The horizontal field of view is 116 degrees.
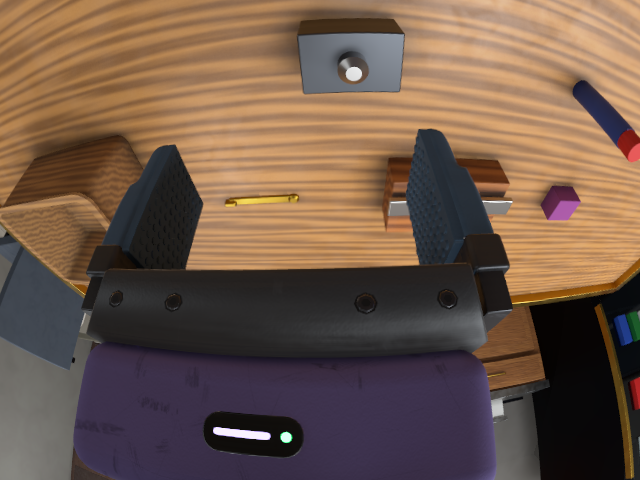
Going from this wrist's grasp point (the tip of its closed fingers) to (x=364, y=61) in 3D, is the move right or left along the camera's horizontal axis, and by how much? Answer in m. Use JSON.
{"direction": "right", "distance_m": 0.046}

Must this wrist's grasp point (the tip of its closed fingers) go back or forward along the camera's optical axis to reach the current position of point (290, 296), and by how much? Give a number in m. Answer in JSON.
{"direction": "back", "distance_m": 0.062}

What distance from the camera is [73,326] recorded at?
4.079ft

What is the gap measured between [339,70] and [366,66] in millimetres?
22

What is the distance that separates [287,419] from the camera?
50 mm

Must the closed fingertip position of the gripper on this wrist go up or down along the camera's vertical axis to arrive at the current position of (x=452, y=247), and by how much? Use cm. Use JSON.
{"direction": "down", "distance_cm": 3.2}

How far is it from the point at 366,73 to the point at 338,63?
0.96 inches

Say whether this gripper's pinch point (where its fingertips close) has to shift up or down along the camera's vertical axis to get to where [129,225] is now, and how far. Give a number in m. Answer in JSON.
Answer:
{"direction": "down", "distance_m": 0.025}

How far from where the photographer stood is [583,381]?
1661 millimetres

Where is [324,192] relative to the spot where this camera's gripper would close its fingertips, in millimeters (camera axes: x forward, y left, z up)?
(319, -16, 38)

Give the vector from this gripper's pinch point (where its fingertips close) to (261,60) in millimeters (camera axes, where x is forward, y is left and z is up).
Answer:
(156, 50, 154)

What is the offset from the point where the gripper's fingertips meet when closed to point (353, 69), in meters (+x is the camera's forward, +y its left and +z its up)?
(0.098, -0.036, 0.106)

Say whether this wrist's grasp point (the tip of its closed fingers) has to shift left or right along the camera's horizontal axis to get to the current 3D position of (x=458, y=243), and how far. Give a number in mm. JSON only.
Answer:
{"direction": "right", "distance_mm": 47}

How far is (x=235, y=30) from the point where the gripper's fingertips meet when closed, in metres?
0.228

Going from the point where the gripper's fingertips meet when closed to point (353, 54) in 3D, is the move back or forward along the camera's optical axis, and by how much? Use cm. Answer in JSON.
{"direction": "forward", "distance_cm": 9.8}

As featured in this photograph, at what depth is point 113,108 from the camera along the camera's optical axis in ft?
1.029

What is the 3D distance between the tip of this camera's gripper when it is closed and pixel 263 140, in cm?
26.7

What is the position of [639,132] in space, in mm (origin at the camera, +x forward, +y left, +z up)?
(294, -505, 170)

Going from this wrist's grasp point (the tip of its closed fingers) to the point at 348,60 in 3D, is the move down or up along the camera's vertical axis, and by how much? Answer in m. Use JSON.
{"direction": "up", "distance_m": 0.113}

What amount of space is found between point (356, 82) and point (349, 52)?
2.7 centimetres
